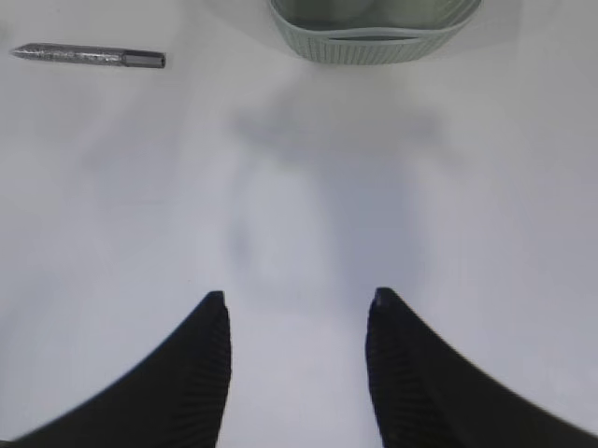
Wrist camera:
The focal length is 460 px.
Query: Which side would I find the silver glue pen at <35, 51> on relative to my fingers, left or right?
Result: left
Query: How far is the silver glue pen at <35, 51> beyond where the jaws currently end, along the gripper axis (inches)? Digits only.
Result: 12.6
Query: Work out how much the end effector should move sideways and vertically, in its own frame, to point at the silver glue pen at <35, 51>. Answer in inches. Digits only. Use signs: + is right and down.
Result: (-8.5, -1.2)
